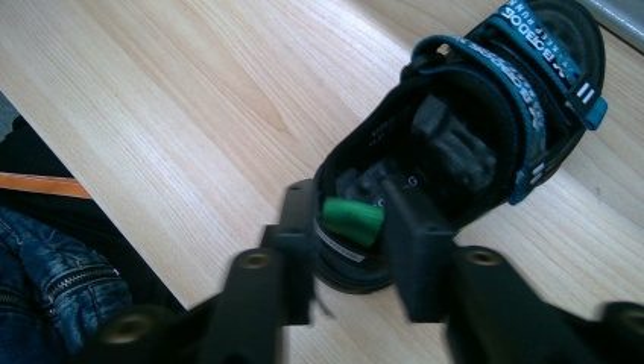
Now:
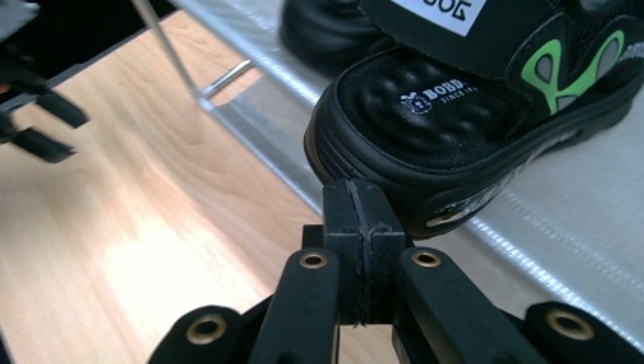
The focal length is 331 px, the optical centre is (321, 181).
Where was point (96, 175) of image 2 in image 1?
out of view
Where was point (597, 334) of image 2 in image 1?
on the gripper
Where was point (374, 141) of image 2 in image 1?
moved
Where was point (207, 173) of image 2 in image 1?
out of view
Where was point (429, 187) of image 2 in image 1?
moved
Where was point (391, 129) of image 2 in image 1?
moved
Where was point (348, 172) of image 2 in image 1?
moved
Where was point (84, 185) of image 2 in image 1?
out of view
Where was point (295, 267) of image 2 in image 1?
on the gripper
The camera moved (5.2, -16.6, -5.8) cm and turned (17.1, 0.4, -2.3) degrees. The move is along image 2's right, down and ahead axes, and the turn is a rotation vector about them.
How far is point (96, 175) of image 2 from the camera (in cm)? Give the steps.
Match in image 1: out of view, so can't triangulate
Depth by eye ≈ 37.8 cm
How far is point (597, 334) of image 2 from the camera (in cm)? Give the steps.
Match in image 1: it moves with the camera, so can't triangulate
Depth by eye ≈ 5.2 cm
